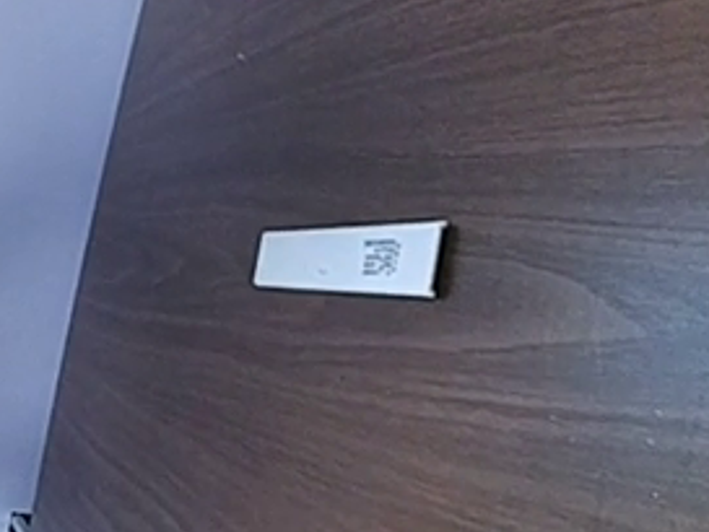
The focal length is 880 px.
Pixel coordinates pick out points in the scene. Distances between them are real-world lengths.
[request] how far between point (432, 400) and point (502, 84)
[reply] 12.0 cm.
[request] Point (458, 237) or point (211, 520), farther from camera?
[reply] Point (211, 520).
[request] how far apart point (458, 237) and point (211, 520)
[reply] 21.9 cm.
[request] Estimate the distance that separates point (383, 198) and point (315, 356).
[reply] 7.8 cm.
[request] Which one is deeper in the image, point (502, 84) or point (315, 356)?
[reply] Point (315, 356).
[request] Compute the depth difference, point (432, 400) minus point (640, 141).
[reply] 6.0 cm.
